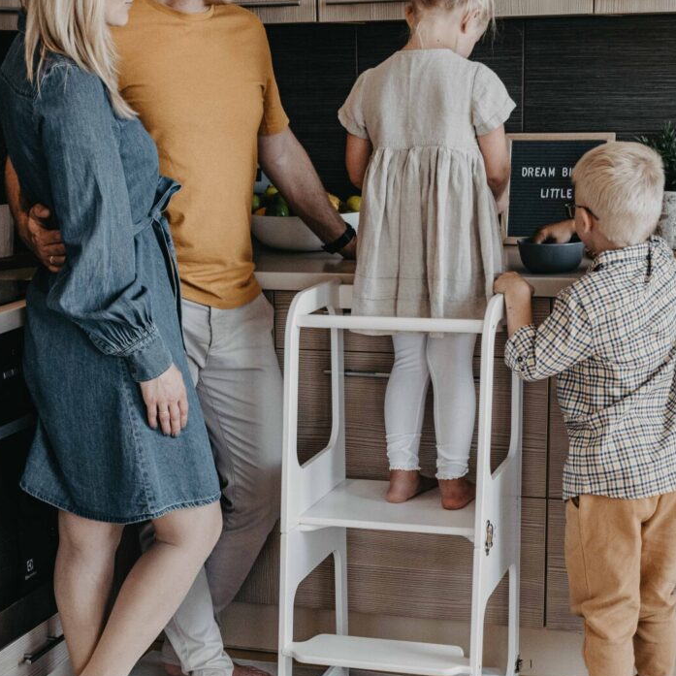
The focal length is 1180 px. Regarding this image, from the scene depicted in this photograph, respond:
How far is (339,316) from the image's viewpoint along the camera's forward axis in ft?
7.09

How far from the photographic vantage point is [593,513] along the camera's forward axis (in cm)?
218

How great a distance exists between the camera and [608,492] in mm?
2141

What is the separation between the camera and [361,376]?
2.46 meters

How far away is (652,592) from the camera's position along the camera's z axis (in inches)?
87.9

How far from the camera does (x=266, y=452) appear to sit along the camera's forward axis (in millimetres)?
2462

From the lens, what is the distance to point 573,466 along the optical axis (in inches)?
85.7

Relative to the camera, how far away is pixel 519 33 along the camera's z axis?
276 centimetres

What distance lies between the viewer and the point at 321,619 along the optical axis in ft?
8.78

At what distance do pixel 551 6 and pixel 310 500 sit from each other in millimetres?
1140

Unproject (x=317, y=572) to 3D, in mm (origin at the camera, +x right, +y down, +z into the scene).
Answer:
(-44, 513, 2575)

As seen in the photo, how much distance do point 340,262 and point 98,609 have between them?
0.87 m

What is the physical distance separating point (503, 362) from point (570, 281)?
0.72 ft

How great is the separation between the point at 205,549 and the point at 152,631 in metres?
0.18

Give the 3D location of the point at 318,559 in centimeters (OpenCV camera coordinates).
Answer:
(-4, 45, 242)

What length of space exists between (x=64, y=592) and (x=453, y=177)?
1045 millimetres

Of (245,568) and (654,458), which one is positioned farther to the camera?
(245,568)

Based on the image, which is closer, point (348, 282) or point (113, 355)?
point (113, 355)

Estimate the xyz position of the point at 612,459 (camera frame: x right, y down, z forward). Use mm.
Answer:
(497, 219, 2127)

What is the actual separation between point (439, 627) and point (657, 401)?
2.58 ft
